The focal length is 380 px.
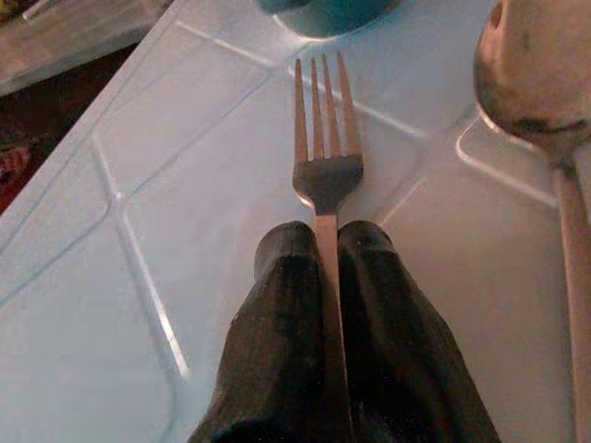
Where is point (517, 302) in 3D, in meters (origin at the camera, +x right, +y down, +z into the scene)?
(0.051, 0.020, 0.085)

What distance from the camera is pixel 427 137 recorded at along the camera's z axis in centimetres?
12.0

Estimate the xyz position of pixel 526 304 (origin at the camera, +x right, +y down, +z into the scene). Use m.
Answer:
(0.052, 0.020, 0.084)

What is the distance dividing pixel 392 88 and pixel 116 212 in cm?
13.0

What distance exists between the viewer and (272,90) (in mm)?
170

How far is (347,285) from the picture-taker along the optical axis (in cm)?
7.6

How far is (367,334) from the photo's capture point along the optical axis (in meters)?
0.063

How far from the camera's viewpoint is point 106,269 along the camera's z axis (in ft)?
0.497

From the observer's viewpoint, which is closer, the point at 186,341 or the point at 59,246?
the point at 186,341

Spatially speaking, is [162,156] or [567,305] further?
[162,156]

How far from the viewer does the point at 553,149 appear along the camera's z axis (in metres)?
0.098

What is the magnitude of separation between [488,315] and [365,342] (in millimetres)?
40

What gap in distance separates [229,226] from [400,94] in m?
0.077

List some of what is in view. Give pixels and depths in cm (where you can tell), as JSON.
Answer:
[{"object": "fork", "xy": [319, 149], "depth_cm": 12.9}, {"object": "spoon", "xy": [536, 82]}]

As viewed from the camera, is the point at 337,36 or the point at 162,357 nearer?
the point at 162,357

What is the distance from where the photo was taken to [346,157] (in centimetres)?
12.1

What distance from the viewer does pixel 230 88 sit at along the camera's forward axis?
189 millimetres

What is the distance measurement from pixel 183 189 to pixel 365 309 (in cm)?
11.4
